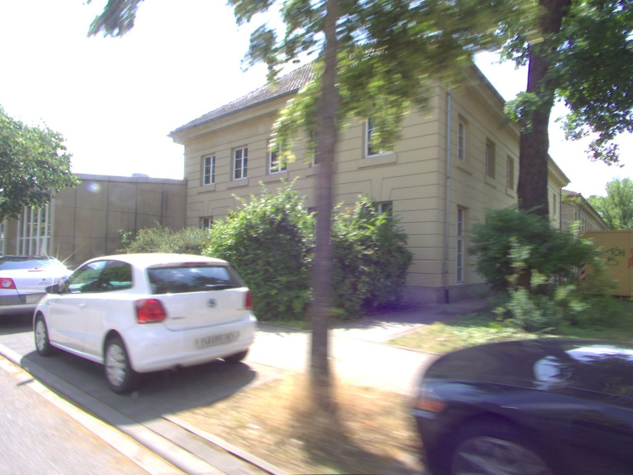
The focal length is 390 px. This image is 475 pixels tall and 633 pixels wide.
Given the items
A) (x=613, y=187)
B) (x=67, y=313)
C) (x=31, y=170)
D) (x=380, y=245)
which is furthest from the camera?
(x=613, y=187)

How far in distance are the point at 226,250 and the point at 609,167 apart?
54.2ft

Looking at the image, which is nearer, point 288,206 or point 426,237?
point 288,206

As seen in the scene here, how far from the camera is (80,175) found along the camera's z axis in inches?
700

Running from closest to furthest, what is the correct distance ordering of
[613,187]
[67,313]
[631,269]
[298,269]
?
[67,313]
[298,269]
[631,269]
[613,187]

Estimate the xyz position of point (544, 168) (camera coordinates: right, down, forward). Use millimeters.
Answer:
(7650, -2239, 12741)

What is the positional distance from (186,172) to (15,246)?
10295 millimetres

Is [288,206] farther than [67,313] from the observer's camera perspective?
Yes

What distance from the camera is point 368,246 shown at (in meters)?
9.99

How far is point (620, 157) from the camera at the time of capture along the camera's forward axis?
1589 cm

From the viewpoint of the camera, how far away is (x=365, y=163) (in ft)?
45.8

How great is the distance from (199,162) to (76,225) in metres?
6.47

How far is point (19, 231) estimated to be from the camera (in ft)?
73.7

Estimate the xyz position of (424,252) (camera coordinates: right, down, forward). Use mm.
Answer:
(3479, 471, 12348)

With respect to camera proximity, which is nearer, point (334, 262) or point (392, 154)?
point (334, 262)

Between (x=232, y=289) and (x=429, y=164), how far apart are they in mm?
9348

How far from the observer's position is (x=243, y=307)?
16.0ft

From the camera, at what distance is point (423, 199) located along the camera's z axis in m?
12.5

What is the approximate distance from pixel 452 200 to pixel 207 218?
12897mm

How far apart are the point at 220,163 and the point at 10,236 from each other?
12574 millimetres

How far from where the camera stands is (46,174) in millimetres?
12511

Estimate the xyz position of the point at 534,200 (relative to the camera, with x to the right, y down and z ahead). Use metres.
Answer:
(7.34, -1.18, 12.75)

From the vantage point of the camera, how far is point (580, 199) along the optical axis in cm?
3323
